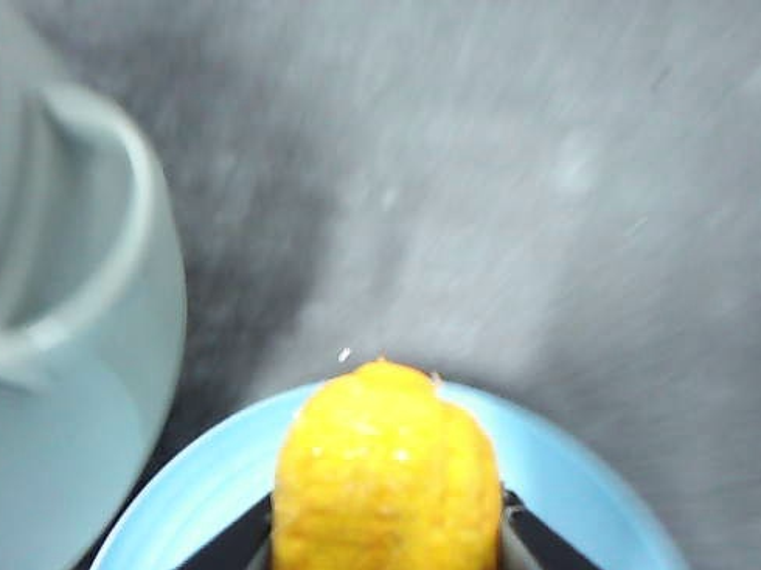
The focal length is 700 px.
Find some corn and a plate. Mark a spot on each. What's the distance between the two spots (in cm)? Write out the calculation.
Corn: at (385, 488), depth ≈ 10.1 cm
Plate: at (221, 474), depth ≈ 24.3 cm
Difference in the image plane ≈ 6.0 cm
Depth difference = 24.3 - 10.1 = 14.2 cm
Straight-line distance = sqrt(difference in the image plane^2 + depth difference^2) = sqrt(6.0^2 + 14.2^2) = 15.4 cm
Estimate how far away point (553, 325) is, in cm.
26.5
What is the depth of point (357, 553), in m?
0.100
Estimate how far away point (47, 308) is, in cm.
16.1
